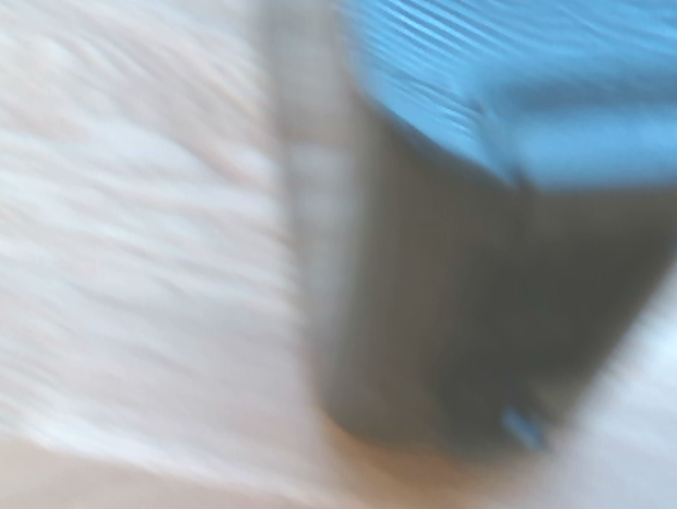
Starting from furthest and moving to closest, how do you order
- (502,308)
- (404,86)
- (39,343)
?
(39,343)
(502,308)
(404,86)

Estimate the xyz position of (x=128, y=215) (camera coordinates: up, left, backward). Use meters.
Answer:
(0.012, 0.062, -0.332)

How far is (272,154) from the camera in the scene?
0.344 meters

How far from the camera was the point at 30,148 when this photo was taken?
1.109 feet

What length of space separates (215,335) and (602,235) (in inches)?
5.91

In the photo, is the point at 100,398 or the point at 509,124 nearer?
the point at 509,124

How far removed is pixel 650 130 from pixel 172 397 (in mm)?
173

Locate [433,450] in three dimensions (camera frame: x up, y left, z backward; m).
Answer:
(-0.054, -0.026, -0.308)

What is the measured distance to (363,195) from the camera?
0.666 feet

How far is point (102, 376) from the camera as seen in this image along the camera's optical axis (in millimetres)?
313

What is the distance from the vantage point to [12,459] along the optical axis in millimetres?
301

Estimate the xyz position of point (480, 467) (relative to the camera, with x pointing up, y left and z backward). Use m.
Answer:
(-0.059, -0.039, -0.312)

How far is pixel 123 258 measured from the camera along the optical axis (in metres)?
0.327

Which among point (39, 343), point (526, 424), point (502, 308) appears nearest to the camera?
point (502, 308)

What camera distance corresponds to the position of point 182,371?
0.315 m

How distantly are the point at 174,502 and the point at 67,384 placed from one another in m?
0.045

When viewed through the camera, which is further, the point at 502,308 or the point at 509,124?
the point at 502,308

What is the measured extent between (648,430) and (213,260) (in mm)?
134

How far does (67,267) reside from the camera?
1.064ft

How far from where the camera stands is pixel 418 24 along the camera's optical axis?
0.601ft

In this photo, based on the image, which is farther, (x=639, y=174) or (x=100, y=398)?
(x=100, y=398)
